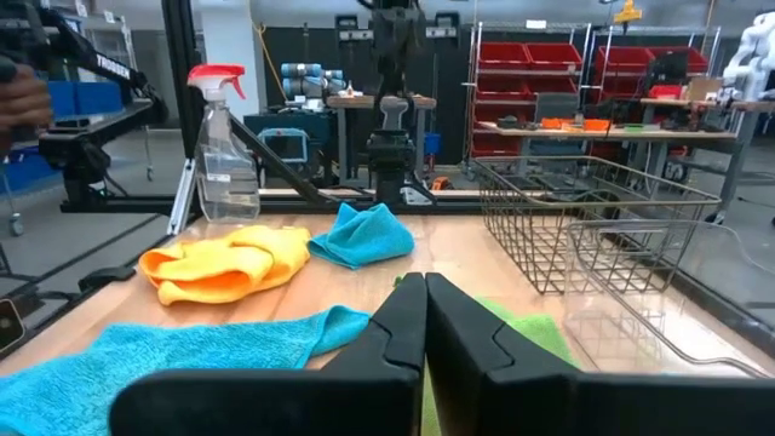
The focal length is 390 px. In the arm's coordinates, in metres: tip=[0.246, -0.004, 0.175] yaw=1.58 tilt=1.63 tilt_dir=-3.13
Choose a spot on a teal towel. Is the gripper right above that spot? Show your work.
Teal towel: pixel (57, 395)
Spot straight below the gripper: below the picture
Gap right in the picture ≈ -0.267 m
Gap up in the picture ≈ 0.144 m
Picture right, in the arm's axes = (cos(yaw), sin(yaw)) = (cos(1.58), sin(1.58)) = (-0.009, 1.000)
Picture up, in the arm's axes = (-sin(yaw), cos(yaw)) = (-1.000, -0.009)
Move = gap right · picture right + gap up · picture up = -0.267 · (-0.009, 1.000) + 0.144 · (-1.000, -0.009) = (-0.142, -0.268) m
Target = tip + move = (0.246, -0.004) + (-0.142, -0.268) = (0.104, -0.272) m
Length of the move = √((-0.142)² + (-0.268)²) = 0.303 m
Lined up (within 0.02 m)? 0.303 ≥ 0.02, so no
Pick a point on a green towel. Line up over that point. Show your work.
Green towel: pixel (537, 326)
Spot straight below the gripper: below the picture
Gap right in the picture ≈ 0.110 m
Gap up in the picture ≈ 0.186 m
Picture right, in the arm's axes = (cos(yaw), sin(yaw)) = (cos(1.58), sin(1.58)) = (-0.009, 1.000)
Picture up, in the arm's axes = (-sin(yaw), cos(yaw)) = (-1.000, -0.009)
Move = gap right · picture right + gap up · picture up = 0.110 · (-0.009, 1.000) + 0.186 · (-1.000, -0.009) = (-0.187, 0.108) m
Target = tip + move = (0.246, -0.004) + (-0.187, 0.108) = (0.059, 0.104) m
Length of the move = √((-0.187)² + 0.108²) = 0.216 m
Lined up before moving (within 0.02 m)? 0.216 ≥ 0.02, so no
